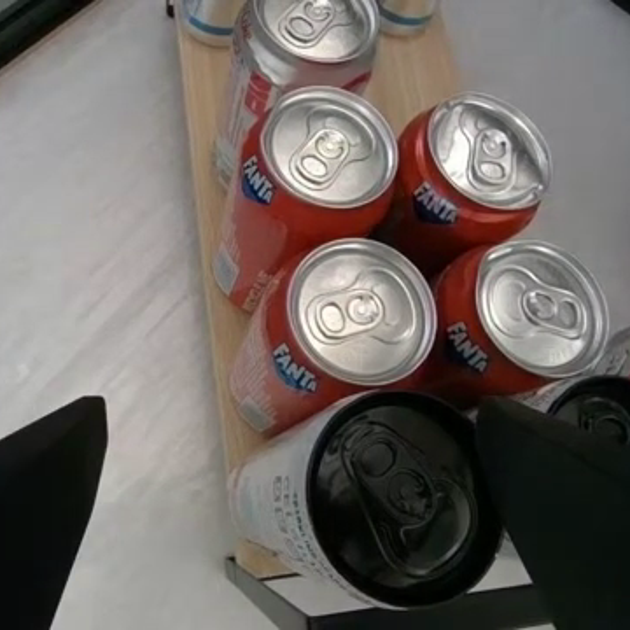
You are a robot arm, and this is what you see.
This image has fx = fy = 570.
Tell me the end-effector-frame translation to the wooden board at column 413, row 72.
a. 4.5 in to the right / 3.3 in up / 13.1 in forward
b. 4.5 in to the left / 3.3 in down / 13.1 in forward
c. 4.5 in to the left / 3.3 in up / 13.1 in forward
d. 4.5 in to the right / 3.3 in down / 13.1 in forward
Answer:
a
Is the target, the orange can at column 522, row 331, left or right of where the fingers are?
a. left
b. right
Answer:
b
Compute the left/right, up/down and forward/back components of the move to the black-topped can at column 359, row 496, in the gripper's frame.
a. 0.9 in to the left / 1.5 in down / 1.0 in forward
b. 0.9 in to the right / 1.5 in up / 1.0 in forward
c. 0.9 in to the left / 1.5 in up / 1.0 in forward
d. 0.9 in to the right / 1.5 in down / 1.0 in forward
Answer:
d
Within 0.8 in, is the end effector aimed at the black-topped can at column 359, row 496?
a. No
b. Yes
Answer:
a
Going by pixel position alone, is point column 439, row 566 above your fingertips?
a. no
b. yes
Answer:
a
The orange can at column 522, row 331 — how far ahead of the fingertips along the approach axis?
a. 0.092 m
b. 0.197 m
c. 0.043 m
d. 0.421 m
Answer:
a
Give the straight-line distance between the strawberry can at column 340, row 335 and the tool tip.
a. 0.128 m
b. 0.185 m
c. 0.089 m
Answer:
c
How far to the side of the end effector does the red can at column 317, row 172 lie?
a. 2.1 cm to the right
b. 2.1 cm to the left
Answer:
a
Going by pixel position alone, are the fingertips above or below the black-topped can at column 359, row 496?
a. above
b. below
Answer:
a
